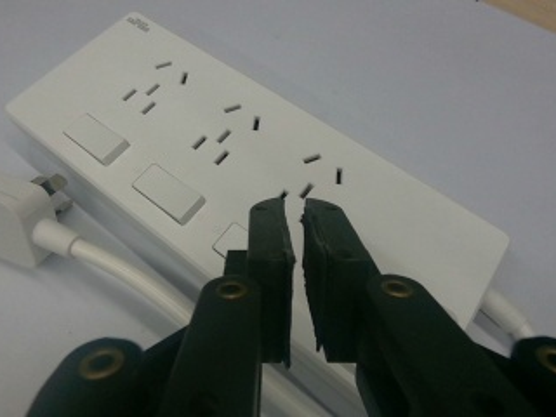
Let me know the depth of the surface at (273, 117).
0.172 metres from the camera.
If I drew a straight line from the surface at (409, 39) to the surface at (273, 117), how long would it be?
roughly 0.119 metres
Please tell me the depth of the surface at (433, 134) as seen from the camera.
Roughly 0.202 metres.
How far does the camera sit from the surface at (476, 169)?
Approximately 0.194 metres.
Tell me the distance from the viewpoint to the surface at (509, 278).
About 0.169 metres.
What is the distance between the camera and the surface at (120, 330)?
I'd estimate 0.152 metres.
